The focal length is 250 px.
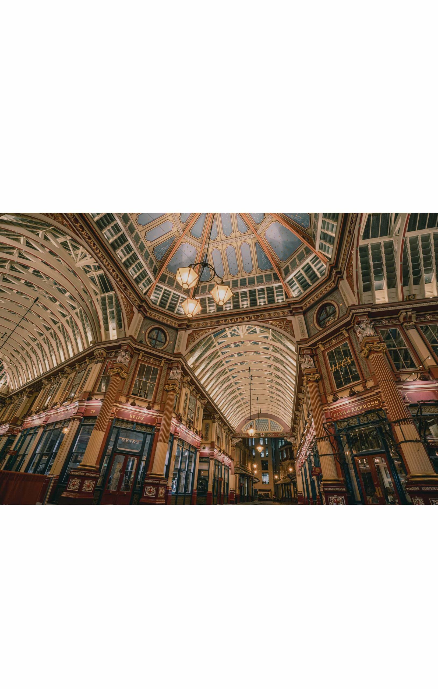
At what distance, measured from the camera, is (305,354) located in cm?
1363

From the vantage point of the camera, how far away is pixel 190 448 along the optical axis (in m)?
18.0

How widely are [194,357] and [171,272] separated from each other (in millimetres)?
6472

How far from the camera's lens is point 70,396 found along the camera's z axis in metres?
16.7

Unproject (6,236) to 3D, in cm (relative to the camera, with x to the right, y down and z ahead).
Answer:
(-1117, -567, 1299)

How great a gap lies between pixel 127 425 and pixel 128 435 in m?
0.49

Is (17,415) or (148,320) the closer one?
(148,320)

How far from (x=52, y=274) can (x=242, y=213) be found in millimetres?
12894

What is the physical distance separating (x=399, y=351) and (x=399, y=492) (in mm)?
5573

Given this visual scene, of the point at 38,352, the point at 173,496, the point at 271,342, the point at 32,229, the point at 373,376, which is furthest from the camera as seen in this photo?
the point at 38,352

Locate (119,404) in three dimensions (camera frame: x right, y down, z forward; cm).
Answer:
(-548, 331, 1353)

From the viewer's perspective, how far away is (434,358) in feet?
33.3

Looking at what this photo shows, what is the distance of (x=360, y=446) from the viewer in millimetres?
10312

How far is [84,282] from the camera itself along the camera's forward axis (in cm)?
1530

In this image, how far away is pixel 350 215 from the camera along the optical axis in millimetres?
11234

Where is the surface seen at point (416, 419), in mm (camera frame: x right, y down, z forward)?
(7369, 2792, 9234)

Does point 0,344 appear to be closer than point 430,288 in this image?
No

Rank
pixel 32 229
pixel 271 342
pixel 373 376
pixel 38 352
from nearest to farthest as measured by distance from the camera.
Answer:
pixel 373 376 → pixel 32 229 → pixel 271 342 → pixel 38 352

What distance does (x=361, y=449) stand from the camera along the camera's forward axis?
10.3m

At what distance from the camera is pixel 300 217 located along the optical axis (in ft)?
49.9

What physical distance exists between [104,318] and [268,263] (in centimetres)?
1198

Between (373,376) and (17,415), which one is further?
(17,415)

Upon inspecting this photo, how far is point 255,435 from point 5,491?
65.0ft
